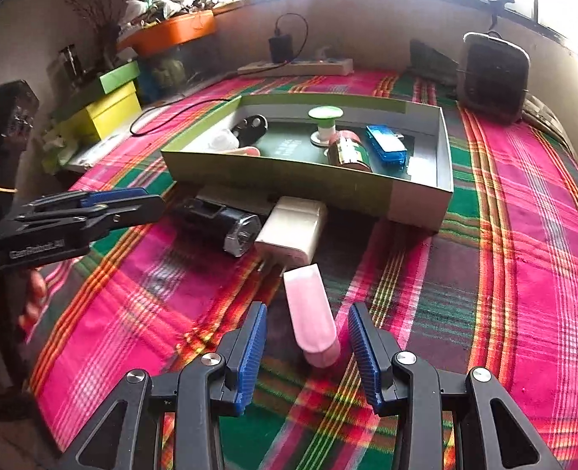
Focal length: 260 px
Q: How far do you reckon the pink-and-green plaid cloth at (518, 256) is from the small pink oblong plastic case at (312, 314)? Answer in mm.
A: 150 mm
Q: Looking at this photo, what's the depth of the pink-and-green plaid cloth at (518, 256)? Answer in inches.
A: 5.0 in
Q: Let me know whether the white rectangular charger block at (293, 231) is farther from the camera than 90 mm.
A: yes
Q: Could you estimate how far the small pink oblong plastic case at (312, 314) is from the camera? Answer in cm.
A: 10.9 cm
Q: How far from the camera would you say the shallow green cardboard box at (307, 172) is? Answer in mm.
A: 164 mm
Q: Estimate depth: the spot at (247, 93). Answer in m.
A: 0.417 m
